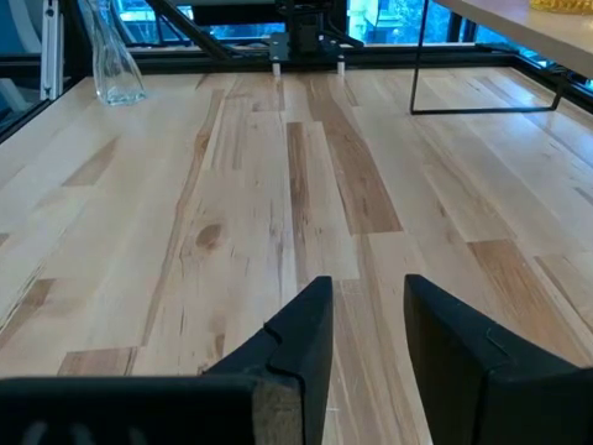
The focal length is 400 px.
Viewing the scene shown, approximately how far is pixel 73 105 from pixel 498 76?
64.9 cm

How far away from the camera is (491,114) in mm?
510

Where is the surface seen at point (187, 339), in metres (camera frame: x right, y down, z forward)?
(-0.064, 0.069, 0.242)

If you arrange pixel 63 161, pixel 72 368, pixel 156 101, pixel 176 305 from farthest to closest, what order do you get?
pixel 156 101 > pixel 63 161 > pixel 176 305 > pixel 72 368

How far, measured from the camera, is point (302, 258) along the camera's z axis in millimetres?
296

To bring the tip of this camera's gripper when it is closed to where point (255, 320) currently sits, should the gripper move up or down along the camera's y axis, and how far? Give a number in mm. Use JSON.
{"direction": "down", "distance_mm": 42}

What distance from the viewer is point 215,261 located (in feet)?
0.98

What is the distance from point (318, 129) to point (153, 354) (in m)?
0.33

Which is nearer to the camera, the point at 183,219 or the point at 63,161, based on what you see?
the point at 183,219

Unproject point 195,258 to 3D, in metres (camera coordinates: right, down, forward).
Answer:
(-0.073, 0.027, 0.301)

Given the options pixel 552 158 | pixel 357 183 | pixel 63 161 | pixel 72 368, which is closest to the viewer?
pixel 72 368

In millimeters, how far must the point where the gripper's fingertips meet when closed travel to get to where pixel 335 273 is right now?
174

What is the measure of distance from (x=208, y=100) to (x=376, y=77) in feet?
0.89

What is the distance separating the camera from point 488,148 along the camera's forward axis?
430 millimetres

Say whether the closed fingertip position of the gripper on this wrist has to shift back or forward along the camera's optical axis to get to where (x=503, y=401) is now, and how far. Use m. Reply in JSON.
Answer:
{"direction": "back", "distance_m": 0.054}

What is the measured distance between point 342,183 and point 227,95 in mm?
292

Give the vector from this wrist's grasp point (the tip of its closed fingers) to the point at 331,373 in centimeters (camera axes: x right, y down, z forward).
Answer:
(0.0, 6.4, 11.0)

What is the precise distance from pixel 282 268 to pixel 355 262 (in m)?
0.05

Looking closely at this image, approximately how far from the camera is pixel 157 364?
230 millimetres

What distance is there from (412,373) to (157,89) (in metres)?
0.56

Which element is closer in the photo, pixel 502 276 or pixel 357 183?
pixel 502 276

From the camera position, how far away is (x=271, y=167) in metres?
0.41

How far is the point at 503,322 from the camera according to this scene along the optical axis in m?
0.24

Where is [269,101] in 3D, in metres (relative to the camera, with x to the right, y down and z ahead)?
(-0.036, -0.168, 0.566)

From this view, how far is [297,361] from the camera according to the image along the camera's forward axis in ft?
0.20

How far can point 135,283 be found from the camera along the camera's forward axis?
0.28 metres

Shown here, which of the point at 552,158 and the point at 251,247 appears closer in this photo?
the point at 251,247
